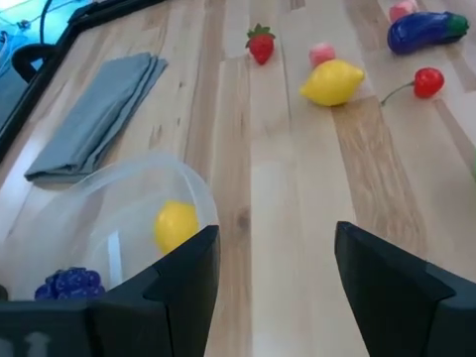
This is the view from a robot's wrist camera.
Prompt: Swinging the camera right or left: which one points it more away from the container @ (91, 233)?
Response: right

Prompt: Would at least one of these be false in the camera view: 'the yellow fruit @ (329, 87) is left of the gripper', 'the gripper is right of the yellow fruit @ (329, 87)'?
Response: yes

